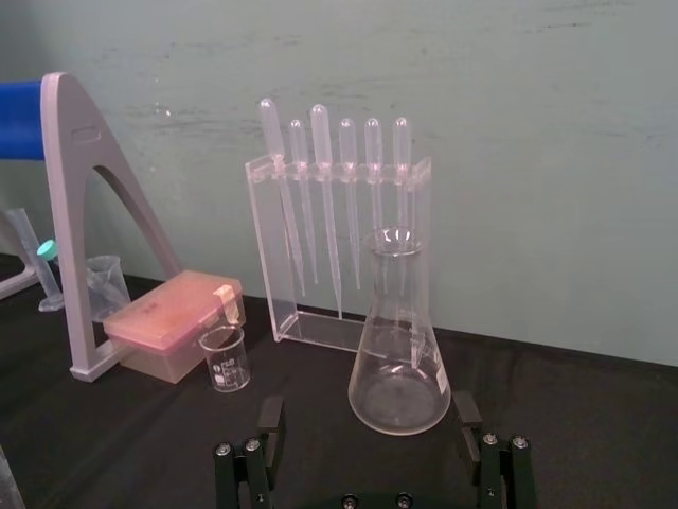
Distance from point [408, 85] to point [392, 181]?
a. 0.638 m b. 0.162 m c. 0.321 m d. 1.267 m
c
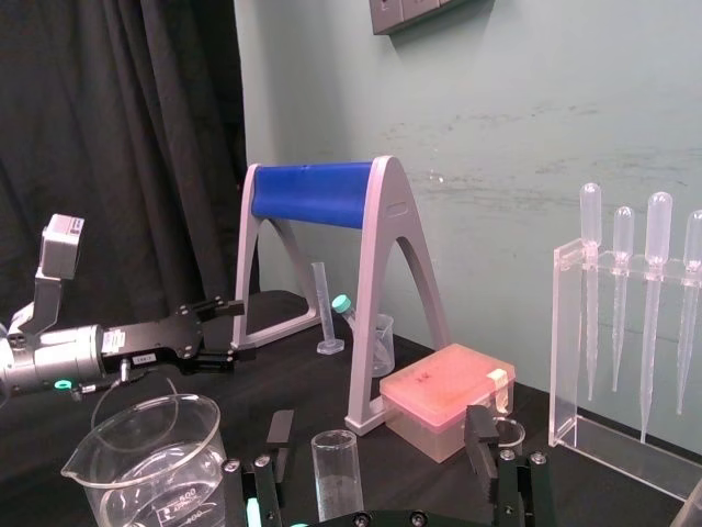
Distance from point [52, 104] to point [156, 392]?
a. 0.084 m b. 0.885 m c. 0.404 m d. 0.184 m
b
